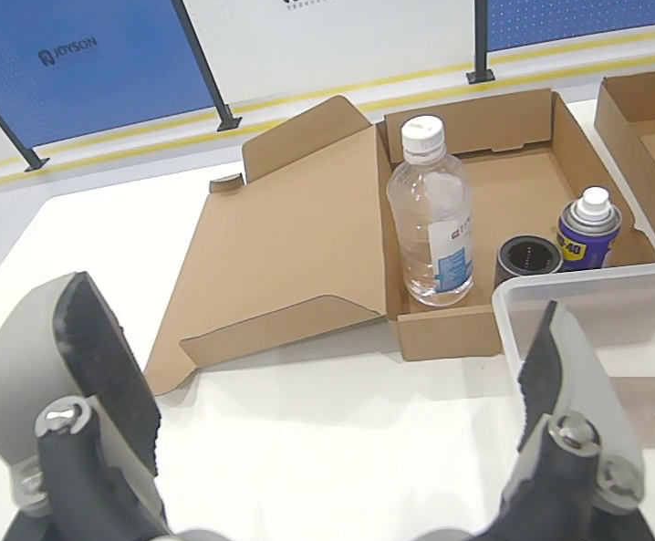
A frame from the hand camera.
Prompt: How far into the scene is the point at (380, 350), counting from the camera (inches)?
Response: 16.3 inches

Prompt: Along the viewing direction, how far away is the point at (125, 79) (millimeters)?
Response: 2593 millimeters

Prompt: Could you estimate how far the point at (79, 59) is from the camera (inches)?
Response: 99.0 inches

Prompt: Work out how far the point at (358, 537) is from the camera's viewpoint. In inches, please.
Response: 12.3 inches

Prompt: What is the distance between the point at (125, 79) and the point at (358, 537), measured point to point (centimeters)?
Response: 292.4 centimeters

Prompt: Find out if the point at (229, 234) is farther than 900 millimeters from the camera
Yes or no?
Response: no

